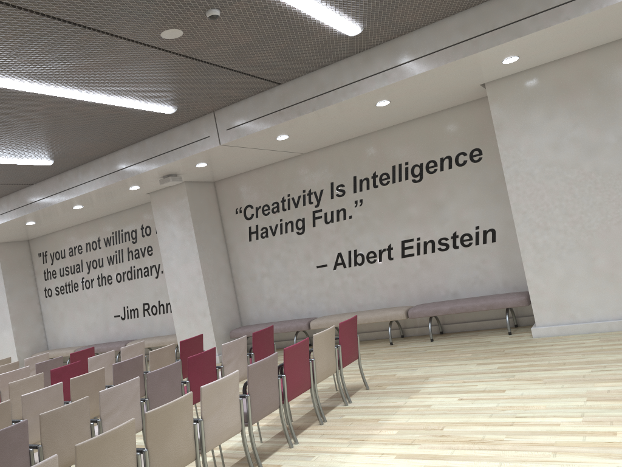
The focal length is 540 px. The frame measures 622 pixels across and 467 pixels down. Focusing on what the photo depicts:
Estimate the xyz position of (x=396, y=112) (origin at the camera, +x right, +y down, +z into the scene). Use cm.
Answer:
(127, -180, 799)

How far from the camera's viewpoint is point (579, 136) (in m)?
6.83

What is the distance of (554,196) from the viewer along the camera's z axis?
702 cm

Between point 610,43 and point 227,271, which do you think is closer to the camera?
point 610,43

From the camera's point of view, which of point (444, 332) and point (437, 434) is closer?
point (437, 434)

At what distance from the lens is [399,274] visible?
29.9 feet

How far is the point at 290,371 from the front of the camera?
16.7ft

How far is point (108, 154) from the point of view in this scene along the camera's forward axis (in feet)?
29.8

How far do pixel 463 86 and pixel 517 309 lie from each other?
345cm

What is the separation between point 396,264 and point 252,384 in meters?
5.02

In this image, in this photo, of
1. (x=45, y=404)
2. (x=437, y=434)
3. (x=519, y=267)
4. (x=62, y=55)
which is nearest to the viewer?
(x=437, y=434)

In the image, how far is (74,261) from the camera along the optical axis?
1358cm

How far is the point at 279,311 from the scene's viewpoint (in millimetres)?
10460

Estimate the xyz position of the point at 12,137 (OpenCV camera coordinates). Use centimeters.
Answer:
(-399, -129, 720)

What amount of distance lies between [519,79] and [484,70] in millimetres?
758

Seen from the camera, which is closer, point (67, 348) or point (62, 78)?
point (62, 78)

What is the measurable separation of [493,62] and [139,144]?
5.49m

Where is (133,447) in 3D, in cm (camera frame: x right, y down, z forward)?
(-115, 139, 351)

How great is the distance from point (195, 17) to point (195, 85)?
1.79 meters

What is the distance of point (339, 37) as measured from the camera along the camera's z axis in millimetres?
6004

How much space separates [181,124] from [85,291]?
281 inches

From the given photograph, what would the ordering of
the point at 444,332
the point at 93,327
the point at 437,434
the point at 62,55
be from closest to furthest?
the point at 437,434
the point at 62,55
the point at 444,332
the point at 93,327

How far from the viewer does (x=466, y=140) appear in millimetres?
8387
